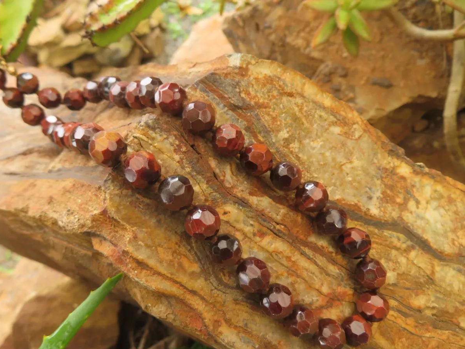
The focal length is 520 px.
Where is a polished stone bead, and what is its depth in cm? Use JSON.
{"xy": [141, 169], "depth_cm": 16.2}
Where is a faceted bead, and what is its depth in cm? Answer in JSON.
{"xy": [202, 222], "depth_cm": 16.6}
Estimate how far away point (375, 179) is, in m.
0.201
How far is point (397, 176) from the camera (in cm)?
20.4
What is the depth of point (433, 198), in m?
0.206
